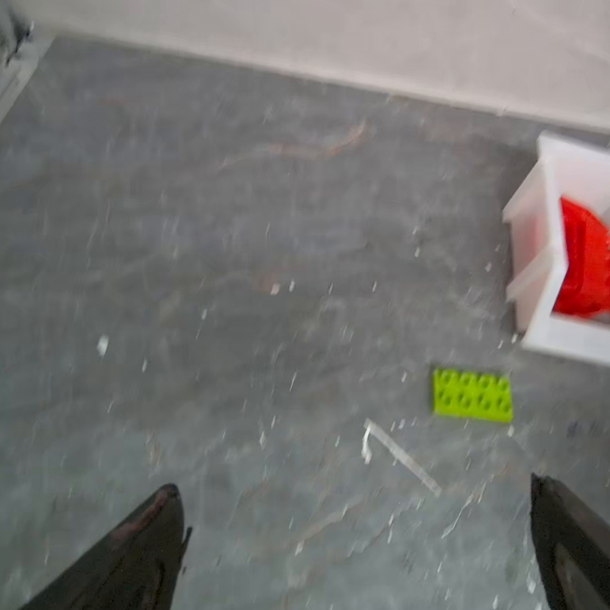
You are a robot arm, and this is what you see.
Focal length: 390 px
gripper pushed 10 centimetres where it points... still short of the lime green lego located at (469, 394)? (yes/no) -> Yes.
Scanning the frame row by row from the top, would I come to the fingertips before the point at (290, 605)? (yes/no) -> Yes.
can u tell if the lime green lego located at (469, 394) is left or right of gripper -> Aligning the TCP with the lime green lego located at (469, 394) requires a shift to the right.
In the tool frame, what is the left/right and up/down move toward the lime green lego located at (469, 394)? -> To center the lime green lego located at (469, 394) on the tool axis, the gripper moves 8.7 centimetres to the right and 11.9 centimetres down.
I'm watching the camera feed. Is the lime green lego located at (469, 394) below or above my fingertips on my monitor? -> In the image, the lime green lego located at (469, 394) is above the fingertips.
